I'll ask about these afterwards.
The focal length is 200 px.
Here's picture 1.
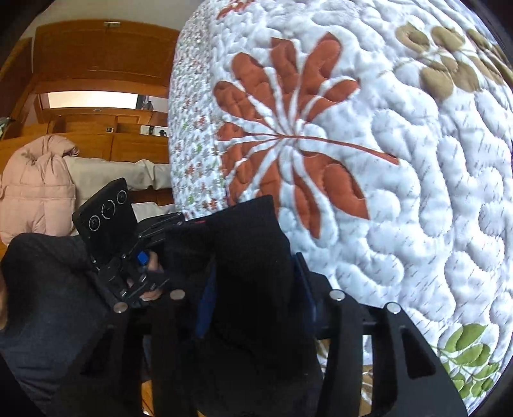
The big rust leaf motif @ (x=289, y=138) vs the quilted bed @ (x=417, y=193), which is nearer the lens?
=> The quilted bed.
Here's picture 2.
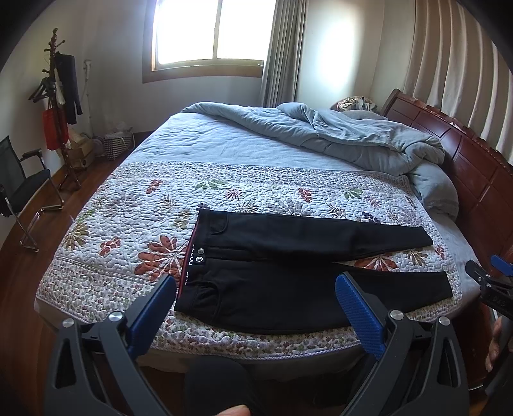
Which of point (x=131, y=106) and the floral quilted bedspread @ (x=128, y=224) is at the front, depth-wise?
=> The floral quilted bedspread @ (x=128, y=224).
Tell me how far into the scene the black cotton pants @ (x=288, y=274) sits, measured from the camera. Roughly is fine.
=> 47 centimetres.
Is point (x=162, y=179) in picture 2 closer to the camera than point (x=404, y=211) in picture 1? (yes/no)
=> No.
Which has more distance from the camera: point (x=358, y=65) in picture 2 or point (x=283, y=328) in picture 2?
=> Point (x=358, y=65) in picture 2.
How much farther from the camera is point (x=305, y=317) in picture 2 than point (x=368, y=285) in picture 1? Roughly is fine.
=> 30 centimetres.
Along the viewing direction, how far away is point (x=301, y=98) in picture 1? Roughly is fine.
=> 11 centimetres.
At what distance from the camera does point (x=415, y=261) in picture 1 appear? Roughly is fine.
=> 7 centimetres.
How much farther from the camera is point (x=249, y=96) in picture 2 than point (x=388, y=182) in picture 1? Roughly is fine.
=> 179 centimetres.
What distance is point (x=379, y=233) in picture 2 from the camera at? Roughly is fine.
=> 61 centimetres.
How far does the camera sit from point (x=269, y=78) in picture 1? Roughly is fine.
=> 13 centimetres.
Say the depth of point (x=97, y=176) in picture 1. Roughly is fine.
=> 58 centimetres.
